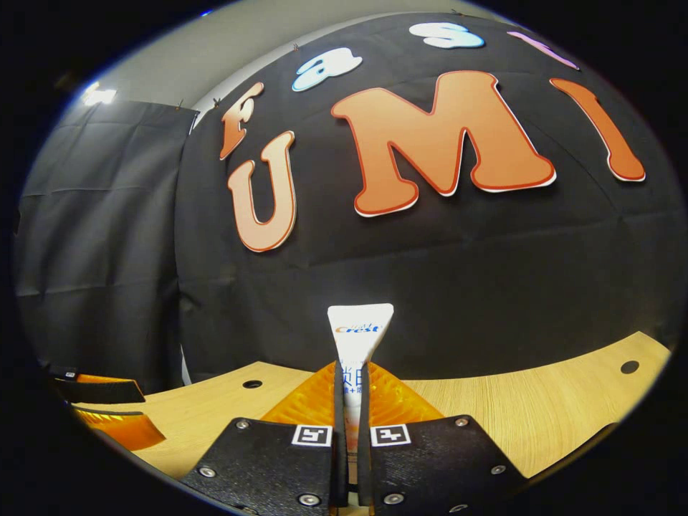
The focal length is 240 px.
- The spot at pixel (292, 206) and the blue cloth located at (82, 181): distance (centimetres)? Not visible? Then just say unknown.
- unknown
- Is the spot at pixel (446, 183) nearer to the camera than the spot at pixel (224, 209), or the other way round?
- the spot at pixel (446, 183)
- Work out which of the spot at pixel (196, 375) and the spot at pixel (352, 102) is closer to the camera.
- the spot at pixel (352, 102)
